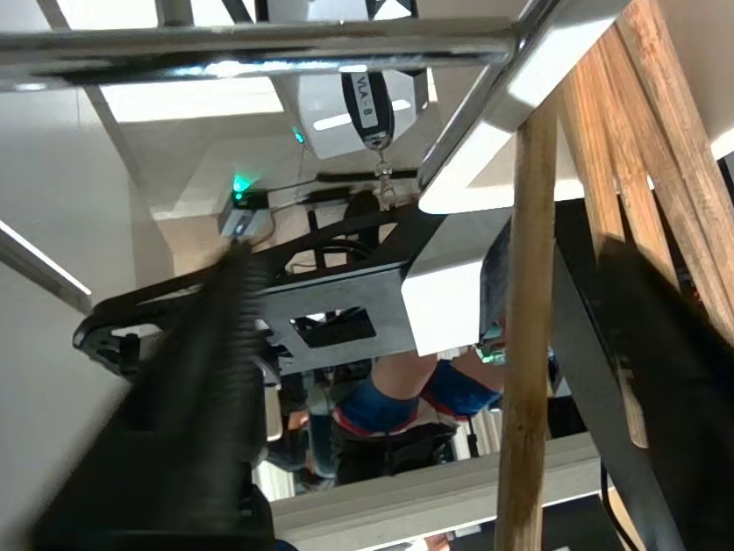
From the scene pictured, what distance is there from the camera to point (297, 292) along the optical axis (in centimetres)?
35.8

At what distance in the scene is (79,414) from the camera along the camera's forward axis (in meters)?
0.60

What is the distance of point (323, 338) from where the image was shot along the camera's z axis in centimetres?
42.6

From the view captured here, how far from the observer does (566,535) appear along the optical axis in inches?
35.48

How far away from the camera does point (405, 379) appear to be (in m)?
1.36

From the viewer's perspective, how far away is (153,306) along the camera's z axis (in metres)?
0.38

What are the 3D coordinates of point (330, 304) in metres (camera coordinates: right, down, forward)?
(-0.025, 0.019, 0.376)

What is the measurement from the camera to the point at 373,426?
147.6 centimetres

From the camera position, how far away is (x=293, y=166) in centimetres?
136.6

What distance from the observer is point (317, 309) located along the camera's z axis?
37.6 centimetres
